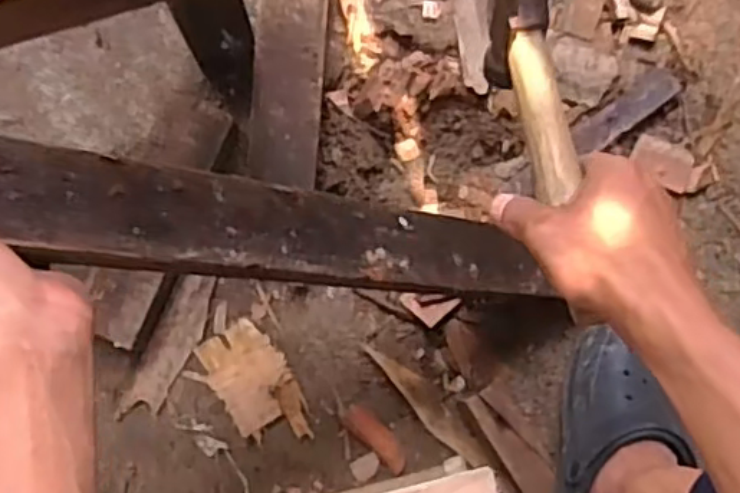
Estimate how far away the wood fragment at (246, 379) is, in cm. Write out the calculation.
Opposite edges: (228, 326), (308, 438)
Real span ~ 13.0 cm
Apparent span = sqrt((308 - 228)**2 + (438 - 326)**2) = 138 px
Focal length ~ 830 px
Distance = focal length * real span / apparent span = 830 * 13.0 / 138 = 78.2 cm
